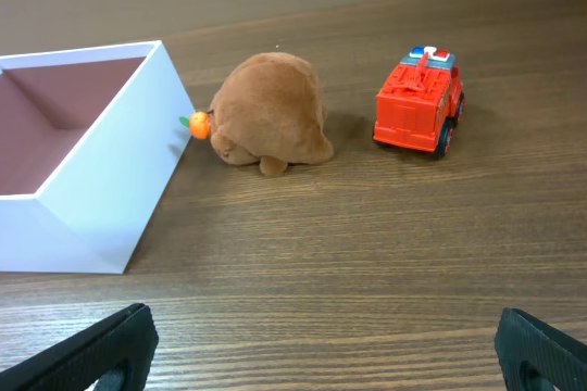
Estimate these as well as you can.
> To tow the red toy car closer to the centre of the photo, which side of it should the rope be tied to, right or left?
left
> Seen from the wrist camera, if the red toy car were carried over to a box held by the gripper, which way would the red toy car move, left or right?
left
